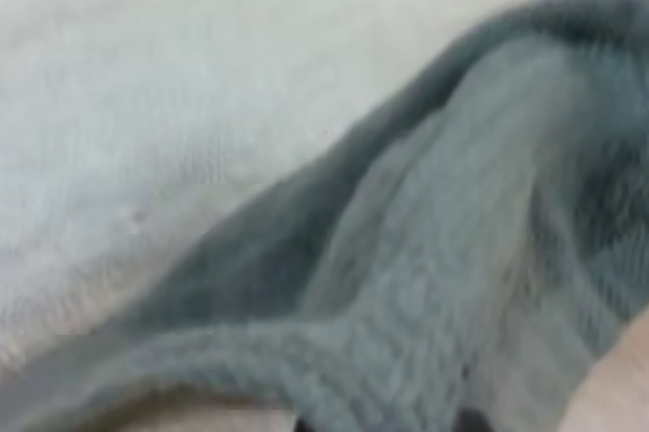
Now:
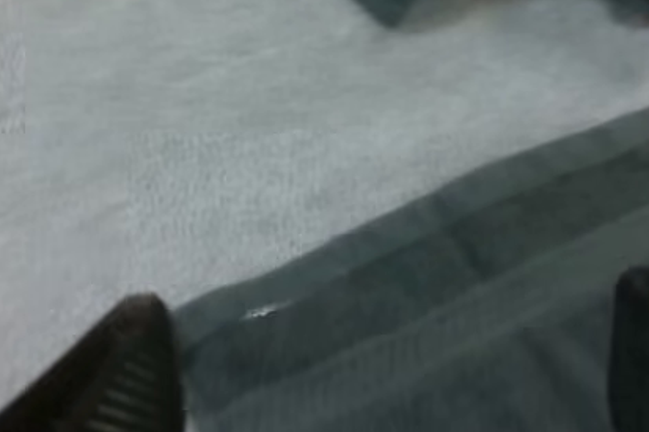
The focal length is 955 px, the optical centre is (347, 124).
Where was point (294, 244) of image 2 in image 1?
out of view
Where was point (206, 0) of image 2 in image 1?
out of view
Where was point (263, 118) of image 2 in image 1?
out of view
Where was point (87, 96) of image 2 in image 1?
out of view
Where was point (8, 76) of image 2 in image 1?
out of view
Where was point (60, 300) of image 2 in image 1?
out of view
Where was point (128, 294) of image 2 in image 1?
out of view
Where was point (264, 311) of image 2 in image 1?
out of view
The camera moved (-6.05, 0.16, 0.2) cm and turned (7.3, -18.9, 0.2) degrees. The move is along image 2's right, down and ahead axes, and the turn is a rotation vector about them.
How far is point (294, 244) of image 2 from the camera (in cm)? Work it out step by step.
Match in image 1: out of view, so can't triangulate
Estimated depth ≈ 38.6 cm
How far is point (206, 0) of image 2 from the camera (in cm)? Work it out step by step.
Match in image 1: out of view, so can't triangulate
Estimated depth ≈ 45.6 cm
